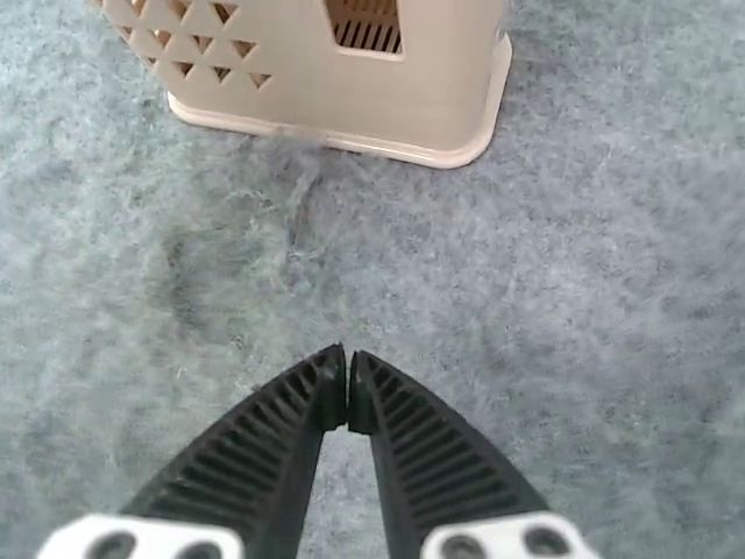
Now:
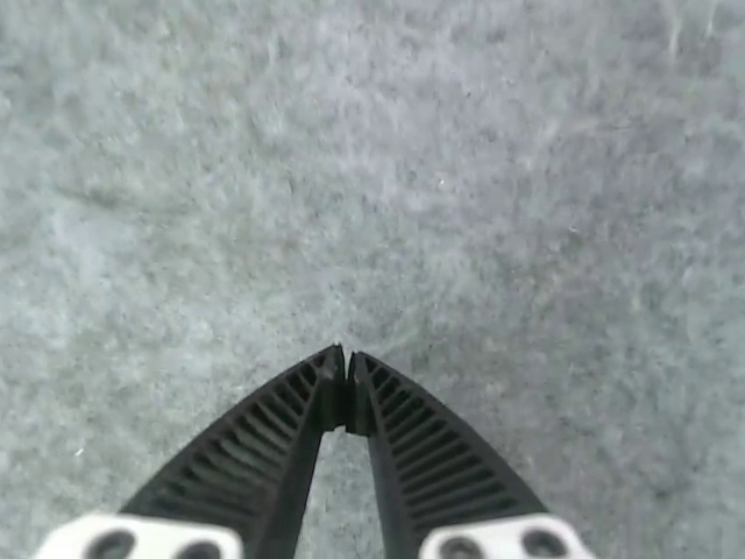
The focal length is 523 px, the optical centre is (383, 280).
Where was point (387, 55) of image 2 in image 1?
[605, 310]
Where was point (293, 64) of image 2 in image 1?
[528, 300]
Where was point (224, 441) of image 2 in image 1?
on the gripper
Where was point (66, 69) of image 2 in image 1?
[353, 266]
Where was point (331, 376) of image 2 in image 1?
on the gripper
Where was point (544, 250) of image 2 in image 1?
[724, 510]
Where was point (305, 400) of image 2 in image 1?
on the gripper
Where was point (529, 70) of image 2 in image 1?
[727, 349]
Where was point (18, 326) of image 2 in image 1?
hidden
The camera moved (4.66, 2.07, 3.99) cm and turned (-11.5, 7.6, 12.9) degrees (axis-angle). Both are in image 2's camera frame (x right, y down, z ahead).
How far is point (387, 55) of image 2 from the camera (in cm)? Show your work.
In image 1: (605, 310)
Lens distortion: small
Without the rotation = (605, 310) rotated by (11.5, -7.6, -12.9) degrees = (520, 165)
Parallax in x = 520 − 387 = 133 px
Pixels from centre = 520 − 383 = 137 px
Depth = (focal length × move right − pixels from centre × move ahead) ÷ parallax = (523 × 4.66 − 137 × 3.99) ÷ 133 = (2437.18 − 546.63) ÷ 133 = 1890.55 ÷ 133 = 14.2 cm
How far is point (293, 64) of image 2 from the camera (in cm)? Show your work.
In image 1: (528, 300)
Lens distortion: small
Without the rotation = (528, 300) rotated by (11.5, -7.6, -12.9) degrees = (447, 171)
Parallax in x = 447 − 293 = 154 px
Pixels from centre = 447 − 383 = 64 px
Depth = (focal length × move right − pixels from centre × move ahead) ÷ parallax = (523 × 4.66 − 64 × 3.99) ÷ 154 = (2437.18 − 255.36) ÷ 154 = 2181.82 ÷ 154 = 14.2 cm
